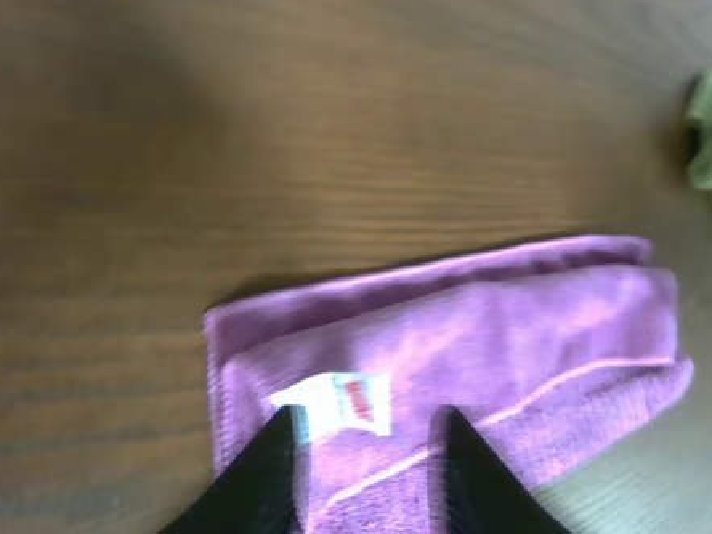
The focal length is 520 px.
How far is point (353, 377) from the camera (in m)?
0.18
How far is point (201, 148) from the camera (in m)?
0.20
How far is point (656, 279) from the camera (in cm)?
33.3
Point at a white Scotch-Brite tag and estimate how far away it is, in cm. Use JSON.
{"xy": [340, 396], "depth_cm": 17.2}
